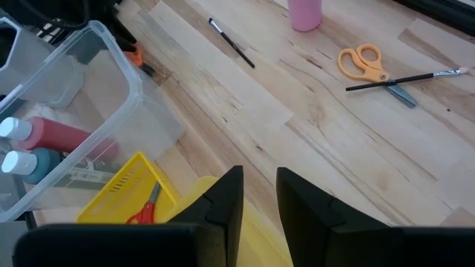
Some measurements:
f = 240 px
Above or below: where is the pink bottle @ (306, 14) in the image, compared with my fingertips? above
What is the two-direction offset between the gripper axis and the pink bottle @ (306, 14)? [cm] 9.3 cm to the right, then 9.8 cm up
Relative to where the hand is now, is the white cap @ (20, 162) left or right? left
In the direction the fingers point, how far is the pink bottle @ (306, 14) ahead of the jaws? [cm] 30.9 cm
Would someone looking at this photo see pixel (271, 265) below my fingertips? yes
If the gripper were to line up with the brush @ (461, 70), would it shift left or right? right
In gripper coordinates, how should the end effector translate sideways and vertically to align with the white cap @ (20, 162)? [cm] 27.9 cm to the left, then 8.0 cm down
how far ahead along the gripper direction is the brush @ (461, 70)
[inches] 8.6 in
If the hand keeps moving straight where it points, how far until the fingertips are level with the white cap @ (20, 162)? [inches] 6.6 in
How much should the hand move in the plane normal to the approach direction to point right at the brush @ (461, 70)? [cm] 27.4 cm to the right, then 2.5 cm up
